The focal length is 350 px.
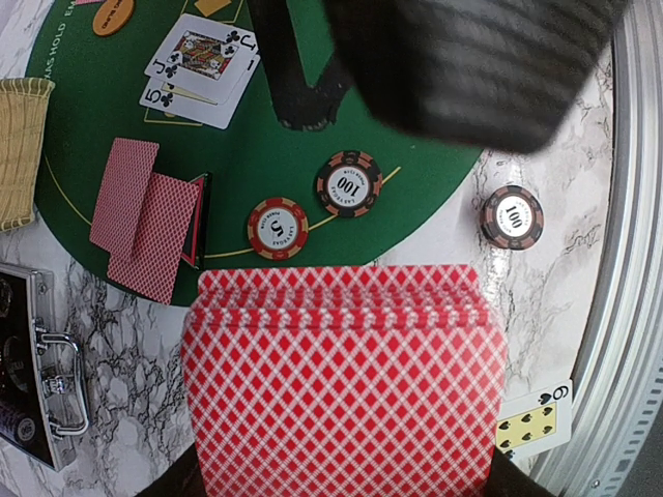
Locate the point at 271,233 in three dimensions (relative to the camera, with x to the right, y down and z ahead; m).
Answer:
(-0.042, -0.014, 0.221)

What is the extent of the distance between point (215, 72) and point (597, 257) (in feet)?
1.060

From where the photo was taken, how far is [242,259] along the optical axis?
23.4cm

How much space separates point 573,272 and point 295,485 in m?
0.246

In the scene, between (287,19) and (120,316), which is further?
(120,316)

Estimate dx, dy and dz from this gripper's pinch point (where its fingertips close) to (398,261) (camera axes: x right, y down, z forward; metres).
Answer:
(0.039, -0.049, 0.136)

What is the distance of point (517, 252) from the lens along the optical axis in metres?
0.223

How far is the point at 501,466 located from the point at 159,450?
0.300m

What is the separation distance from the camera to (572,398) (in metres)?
0.225

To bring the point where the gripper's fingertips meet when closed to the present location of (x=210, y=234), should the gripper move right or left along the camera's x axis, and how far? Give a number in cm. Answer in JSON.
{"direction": "left", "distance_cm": 9.0}

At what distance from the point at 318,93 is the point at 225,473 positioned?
0.109 metres

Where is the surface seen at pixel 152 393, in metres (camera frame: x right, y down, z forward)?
(-0.153, 0.115, 0.247)

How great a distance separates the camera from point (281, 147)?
0.228 meters

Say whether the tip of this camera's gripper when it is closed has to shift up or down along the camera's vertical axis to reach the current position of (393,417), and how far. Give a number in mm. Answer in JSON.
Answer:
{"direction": "up", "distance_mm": 23}

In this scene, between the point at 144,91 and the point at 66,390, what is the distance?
0.273m

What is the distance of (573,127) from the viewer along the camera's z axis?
0.214 m

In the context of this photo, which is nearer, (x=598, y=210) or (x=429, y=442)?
(x=429, y=442)

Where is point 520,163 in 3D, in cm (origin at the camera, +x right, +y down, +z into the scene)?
(13.0, -6.6, 21.9)

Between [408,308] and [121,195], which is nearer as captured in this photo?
[408,308]

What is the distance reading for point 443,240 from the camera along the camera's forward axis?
0.742 feet

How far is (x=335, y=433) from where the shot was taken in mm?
60

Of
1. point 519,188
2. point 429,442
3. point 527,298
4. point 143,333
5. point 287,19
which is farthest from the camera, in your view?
point 143,333

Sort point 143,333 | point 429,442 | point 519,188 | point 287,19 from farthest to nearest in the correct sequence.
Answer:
point 143,333 > point 519,188 > point 287,19 > point 429,442

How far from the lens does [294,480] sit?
0.061m

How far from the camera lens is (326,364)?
0.059 meters

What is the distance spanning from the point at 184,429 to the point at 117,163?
0.222m

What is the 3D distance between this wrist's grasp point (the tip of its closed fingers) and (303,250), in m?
0.151
